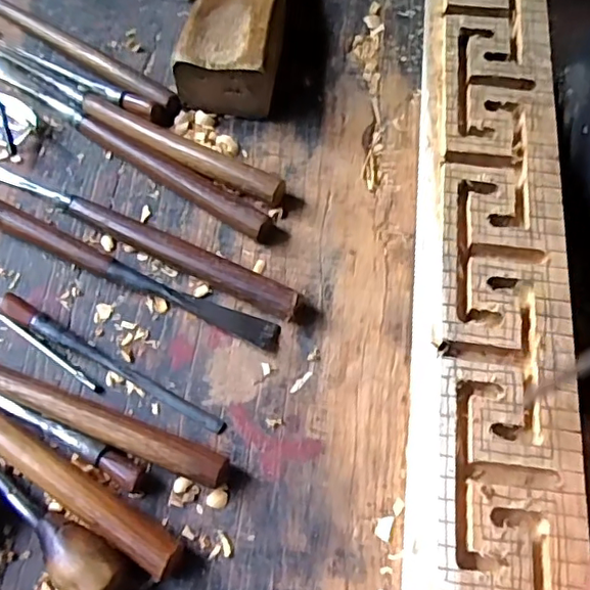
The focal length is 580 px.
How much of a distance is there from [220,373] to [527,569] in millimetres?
182

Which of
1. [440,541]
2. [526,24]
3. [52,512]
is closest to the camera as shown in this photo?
[440,541]

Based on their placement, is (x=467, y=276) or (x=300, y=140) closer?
(x=467, y=276)

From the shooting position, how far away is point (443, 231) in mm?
337

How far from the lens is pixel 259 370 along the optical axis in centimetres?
33.5

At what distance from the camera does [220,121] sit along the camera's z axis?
0.408 m

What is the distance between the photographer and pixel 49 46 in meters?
0.434

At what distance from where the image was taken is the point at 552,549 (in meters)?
0.271

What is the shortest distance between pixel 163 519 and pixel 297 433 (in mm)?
83

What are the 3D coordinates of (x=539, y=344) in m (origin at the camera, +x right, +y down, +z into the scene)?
(0.129, 0.026, 0.309)

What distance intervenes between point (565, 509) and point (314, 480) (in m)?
0.122

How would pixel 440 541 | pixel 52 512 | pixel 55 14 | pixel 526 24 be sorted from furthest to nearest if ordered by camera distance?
pixel 55 14 → pixel 526 24 → pixel 52 512 → pixel 440 541

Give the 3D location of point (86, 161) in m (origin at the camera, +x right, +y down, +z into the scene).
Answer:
(-0.142, -0.091, 0.397)

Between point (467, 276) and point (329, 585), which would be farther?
point (467, 276)

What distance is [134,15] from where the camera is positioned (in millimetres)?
451

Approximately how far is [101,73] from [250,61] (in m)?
0.121

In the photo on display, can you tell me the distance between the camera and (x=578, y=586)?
10.39 inches

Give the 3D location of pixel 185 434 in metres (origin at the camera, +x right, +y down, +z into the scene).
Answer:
(-0.060, 0.077, 0.323)

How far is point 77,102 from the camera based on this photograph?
40.9 centimetres

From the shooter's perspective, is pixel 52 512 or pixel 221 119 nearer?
pixel 52 512

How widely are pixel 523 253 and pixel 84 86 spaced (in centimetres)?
31.7

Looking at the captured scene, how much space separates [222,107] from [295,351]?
18.0 centimetres

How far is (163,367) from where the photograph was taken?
13.33 inches
